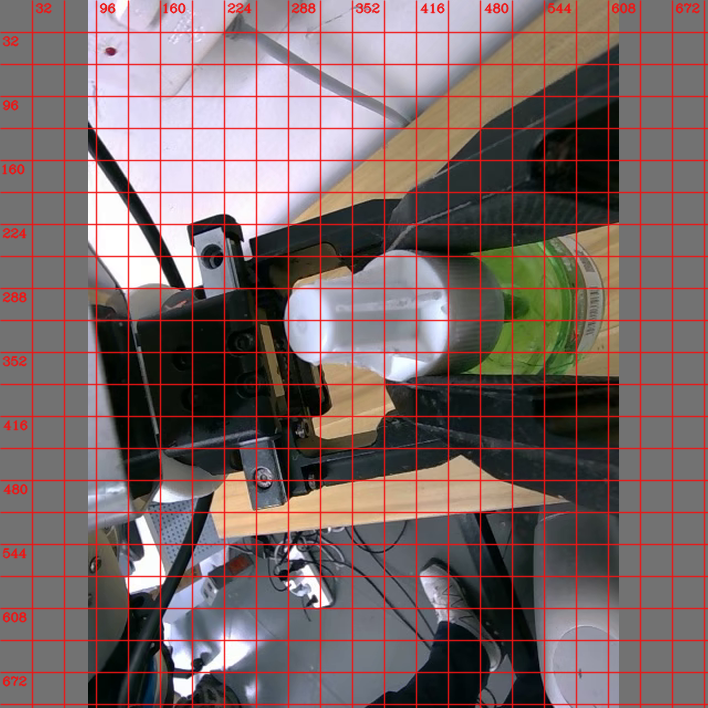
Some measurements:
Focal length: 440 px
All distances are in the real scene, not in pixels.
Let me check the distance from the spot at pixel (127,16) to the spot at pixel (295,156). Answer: about 175 millimetres
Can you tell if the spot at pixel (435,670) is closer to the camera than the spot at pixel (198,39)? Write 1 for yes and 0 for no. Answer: 0
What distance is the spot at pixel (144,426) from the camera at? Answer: about 94 millimetres
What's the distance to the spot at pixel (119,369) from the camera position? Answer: about 89 millimetres
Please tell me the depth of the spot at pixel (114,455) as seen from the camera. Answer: about 76 millimetres
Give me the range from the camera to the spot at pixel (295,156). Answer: about 327 millimetres
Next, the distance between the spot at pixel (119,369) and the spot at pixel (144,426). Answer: about 14 millimetres
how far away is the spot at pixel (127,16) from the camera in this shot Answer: about 159 millimetres
